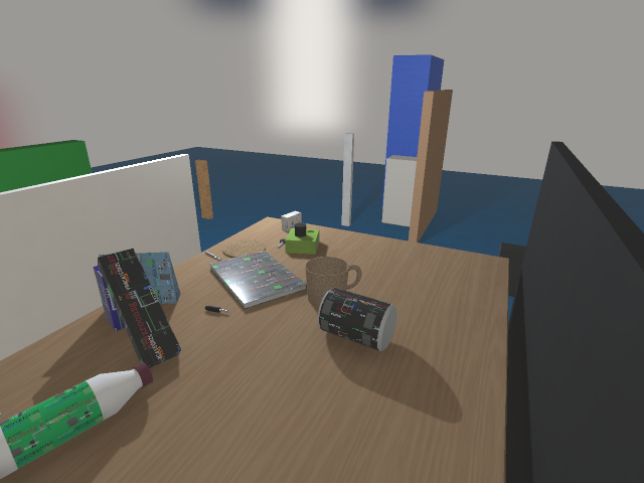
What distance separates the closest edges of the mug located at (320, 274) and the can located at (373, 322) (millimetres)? 27
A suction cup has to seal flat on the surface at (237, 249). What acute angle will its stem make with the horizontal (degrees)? 90
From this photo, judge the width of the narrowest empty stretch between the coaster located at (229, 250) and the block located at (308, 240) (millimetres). 54
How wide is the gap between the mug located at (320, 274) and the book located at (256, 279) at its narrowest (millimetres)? 14
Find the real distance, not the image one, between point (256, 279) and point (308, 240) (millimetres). 187
